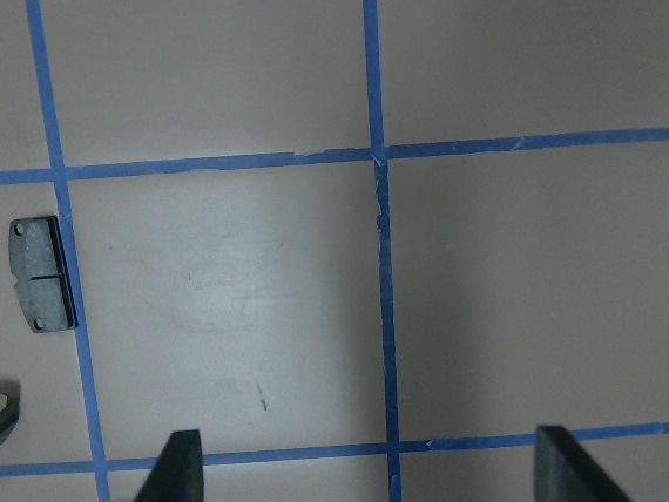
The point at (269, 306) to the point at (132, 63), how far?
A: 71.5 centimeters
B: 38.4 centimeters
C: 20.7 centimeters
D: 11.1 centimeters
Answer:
C
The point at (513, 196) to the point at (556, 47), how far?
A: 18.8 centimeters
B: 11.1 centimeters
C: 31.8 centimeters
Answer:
B
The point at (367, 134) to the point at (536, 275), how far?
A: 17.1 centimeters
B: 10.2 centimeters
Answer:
A
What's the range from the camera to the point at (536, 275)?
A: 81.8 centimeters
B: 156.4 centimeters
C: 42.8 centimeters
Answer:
C
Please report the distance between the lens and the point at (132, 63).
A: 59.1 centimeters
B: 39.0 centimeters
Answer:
B
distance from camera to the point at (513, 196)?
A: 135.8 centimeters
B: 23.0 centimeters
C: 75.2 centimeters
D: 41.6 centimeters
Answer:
D
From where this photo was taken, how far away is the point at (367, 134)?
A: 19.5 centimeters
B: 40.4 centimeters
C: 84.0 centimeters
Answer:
B
